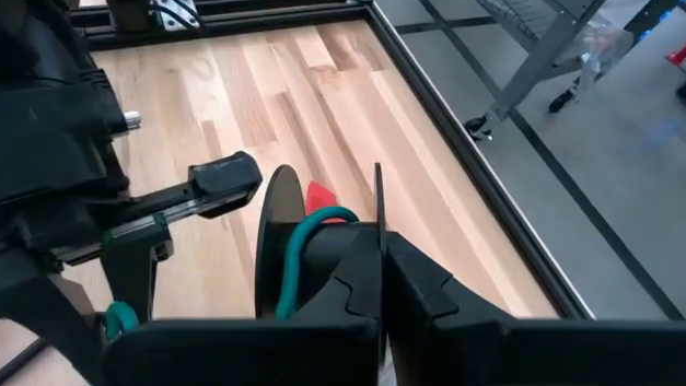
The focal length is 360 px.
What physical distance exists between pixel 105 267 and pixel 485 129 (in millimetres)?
1610

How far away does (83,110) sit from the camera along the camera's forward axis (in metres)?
0.119

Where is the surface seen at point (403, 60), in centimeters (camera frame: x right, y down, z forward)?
(9.8, -21.6, 57.4)

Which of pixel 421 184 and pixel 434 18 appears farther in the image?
pixel 434 18

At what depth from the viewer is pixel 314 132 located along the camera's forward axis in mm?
484

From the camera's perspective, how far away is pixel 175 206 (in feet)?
0.591

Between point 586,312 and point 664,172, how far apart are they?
1.892 metres

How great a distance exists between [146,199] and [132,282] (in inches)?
1.58

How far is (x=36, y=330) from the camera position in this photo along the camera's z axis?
0.464 ft

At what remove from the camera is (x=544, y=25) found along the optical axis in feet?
4.163

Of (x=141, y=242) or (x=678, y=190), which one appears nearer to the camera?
(x=141, y=242)

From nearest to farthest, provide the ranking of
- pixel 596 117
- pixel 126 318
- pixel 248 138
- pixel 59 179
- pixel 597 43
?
pixel 59 179
pixel 126 318
pixel 248 138
pixel 597 43
pixel 596 117

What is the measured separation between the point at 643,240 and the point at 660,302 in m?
0.269

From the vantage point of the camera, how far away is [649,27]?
55.37 inches

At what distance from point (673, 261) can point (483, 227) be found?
159.2 centimetres

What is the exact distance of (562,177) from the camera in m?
1.600

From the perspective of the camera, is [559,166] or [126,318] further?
[559,166]

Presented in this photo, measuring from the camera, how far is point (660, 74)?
2.163 metres

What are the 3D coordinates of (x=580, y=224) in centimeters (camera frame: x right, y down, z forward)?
(100.2, 13.4, 148.0)

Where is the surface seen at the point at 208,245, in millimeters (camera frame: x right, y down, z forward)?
(-146, 57, 383)

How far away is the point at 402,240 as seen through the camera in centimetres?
9.7

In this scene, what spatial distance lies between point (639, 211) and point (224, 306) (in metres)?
1.893

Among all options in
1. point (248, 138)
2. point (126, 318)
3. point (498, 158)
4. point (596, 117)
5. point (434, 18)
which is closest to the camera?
point (126, 318)
